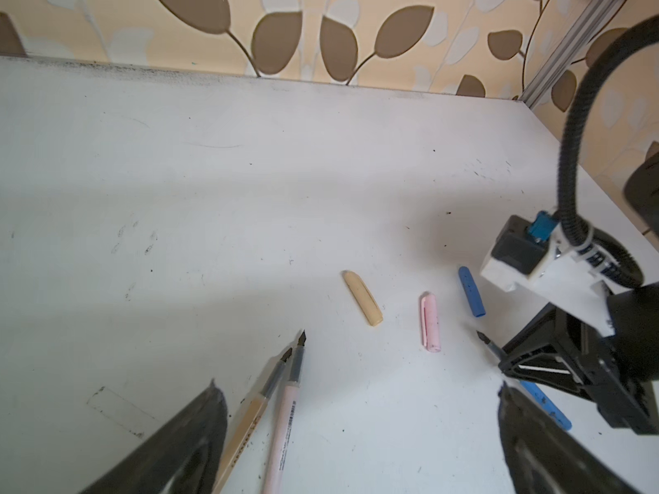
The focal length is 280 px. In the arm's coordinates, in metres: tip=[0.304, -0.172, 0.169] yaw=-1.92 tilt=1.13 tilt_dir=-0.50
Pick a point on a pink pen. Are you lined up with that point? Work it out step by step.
Pink pen: at (282, 423)
Where the gripper would land if lowered straight down: (300, 442)
Offset right in the picture ~ -0.016 m
Offset up in the picture ~ 0.011 m
Picture right, in the arm's axes = (cos(yaw), sin(yaw)) = (cos(-1.92), sin(-1.92)) = (-0.342, -0.940)
Picture up, in the arm's axes = (-sin(yaw), cos(yaw)) = (0.940, -0.342)
Move = offset right * picture right + offset up * picture up = -0.016 * (-0.342, -0.940) + 0.011 * (0.940, -0.342) = (0.016, 0.011) m
Goal = tip + move = (0.304, -0.172) + (0.016, 0.011) = (0.320, -0.161) m
Length of the move = sqrt(0.016**2 + 0.011**2) = 0.019 m
Lined up (within 0.02 m)? 0.019 < 0.02, so yes
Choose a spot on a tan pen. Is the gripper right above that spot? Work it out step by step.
Tan pen: at (246, 428)
Where the gripper would land if lowered straight down: (300, 442)
Offset right in the picture ~ -0.041 m
Offset up in the picture ~ 0.007 m
Picture right, in the arm's axes = (cos(yaw), sin(yaw)) = (cos(-1.92), sin(-1.92)) = (-0.342, -0.940)
Picture up, in the arm's axes = (-sin(yaw), cos(yaw)) = (0.940, -0.342)
Move = offset right * picture right + offset up * picture up = -0.041 * (-0.342, -0.940) + 0.007 * (0.940, -0.342) = (0.021, 0.036) m
Goal = tip + move = (0.304, -0.172) + (0.021, 0.036) = (0.325, -0.136) m
Length of the move = sqrt(0.021**2 + 0.036**2) = 0.042 m
Lined up (within 0.02 m)? 0.042 >= 0.02, so no
